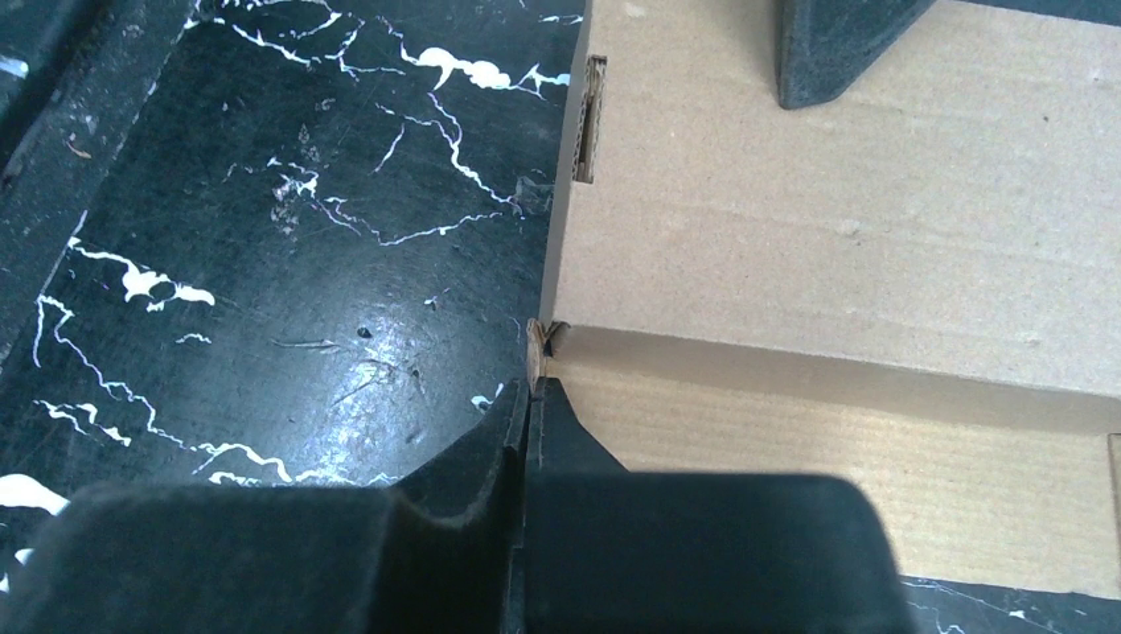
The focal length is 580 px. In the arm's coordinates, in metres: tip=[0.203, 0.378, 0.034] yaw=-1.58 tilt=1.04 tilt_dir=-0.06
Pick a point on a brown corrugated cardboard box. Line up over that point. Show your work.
Brown corrugated cardboard box: pixel (834, 264)
Going straight down, the gripper lands at: (528, 393)
Offset right in the picture ≈ 0.064 m
Offset up in the picture ≈ 0.025 m
Picture right, in the arm's axes = (cos(yaw), sin(yaw)) = (cos(-1.58), sin(-1.58)) = (-0.009, -1.000)
Picture up, in the arm's axes = (-sin(yaw), cos(yaw)) = (1.000, -0.009)
Move = offset right · picture right + offset up · picture up = 0.064 · (-0.009, -1.000) + 0.025 · (1.000, -0.009) = (0.024, -0.064) m
Target = tip + move = (0.203, 0.378) + (0.024, -0.064) = (0.227, 0.314) m
Distance to move = √(0.024² + (-0.064)²) = 0.068 m
Lined up before moving (within 0.02 m)? 0.068 ≥ 0.02, so no
